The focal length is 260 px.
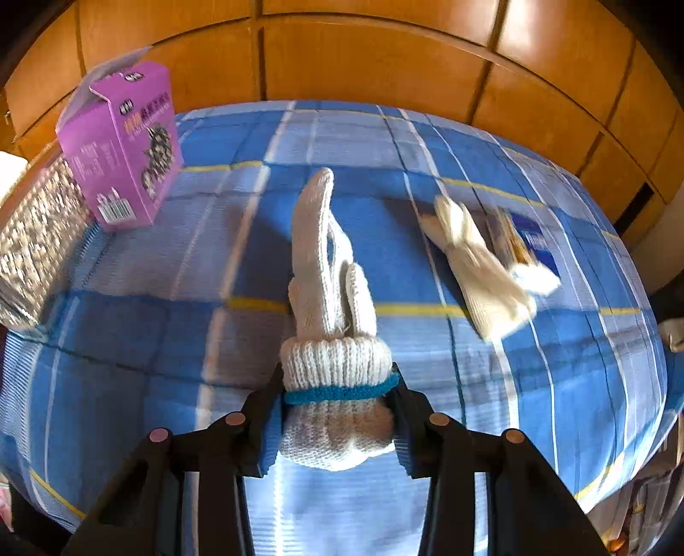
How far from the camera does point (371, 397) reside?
0.300ft

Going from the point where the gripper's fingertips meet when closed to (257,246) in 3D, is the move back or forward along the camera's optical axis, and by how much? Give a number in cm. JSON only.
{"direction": "forward", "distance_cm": 4.3}

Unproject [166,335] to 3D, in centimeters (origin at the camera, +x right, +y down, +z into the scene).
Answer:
(-10.0, 2.1, 13.1)

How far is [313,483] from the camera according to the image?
10.1 cm

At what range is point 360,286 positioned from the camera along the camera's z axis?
0.342ft

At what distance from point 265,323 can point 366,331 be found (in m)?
0.066

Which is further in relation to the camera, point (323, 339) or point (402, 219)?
point (402, 219)

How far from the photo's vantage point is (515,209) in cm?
23.1

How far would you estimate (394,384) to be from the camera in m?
0.097

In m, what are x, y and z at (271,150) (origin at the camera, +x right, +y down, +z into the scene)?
(-0.068, -0.157, 0.241)

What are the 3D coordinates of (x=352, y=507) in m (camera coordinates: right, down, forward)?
(0.008, 0.099, 0.096)

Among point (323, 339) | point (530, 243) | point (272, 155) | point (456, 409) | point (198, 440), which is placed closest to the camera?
point (198, 440)

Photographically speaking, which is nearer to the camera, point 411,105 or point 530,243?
point 530,243

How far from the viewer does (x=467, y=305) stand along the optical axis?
15.7cm

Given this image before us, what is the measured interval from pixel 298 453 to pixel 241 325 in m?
0.080

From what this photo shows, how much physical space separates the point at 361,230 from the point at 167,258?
5.67 inches

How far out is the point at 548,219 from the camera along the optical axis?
0.234 m

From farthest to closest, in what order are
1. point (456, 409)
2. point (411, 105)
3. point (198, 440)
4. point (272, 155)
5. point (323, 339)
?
point (411, 105)
point (272, 155)
point (456, 409)
point (323, 339)
point (198, 440)

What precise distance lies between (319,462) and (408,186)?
22.9 centimetres

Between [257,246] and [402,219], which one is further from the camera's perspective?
[402,219]

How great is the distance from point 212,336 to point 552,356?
0.755ft

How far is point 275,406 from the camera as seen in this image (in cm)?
8.5

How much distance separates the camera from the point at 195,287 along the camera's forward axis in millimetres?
151

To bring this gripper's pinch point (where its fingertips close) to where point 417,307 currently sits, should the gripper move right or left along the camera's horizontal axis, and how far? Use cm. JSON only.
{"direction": "right", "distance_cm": 4.9}

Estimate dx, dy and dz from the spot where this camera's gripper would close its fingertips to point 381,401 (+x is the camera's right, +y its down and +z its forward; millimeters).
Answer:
(16, 2, -36)

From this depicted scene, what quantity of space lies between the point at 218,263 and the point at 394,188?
163 mm

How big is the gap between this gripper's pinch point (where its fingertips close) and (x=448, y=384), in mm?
62
